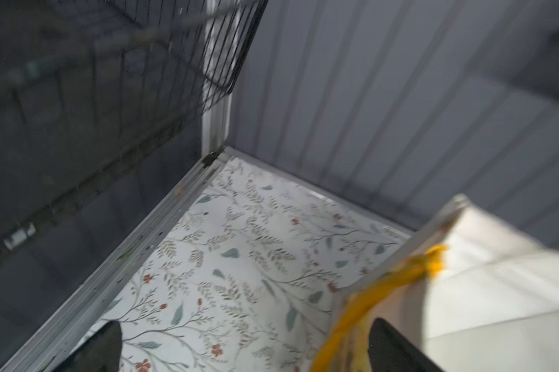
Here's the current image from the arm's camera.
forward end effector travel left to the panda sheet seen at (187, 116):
Not in frame
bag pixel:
(504, 308)
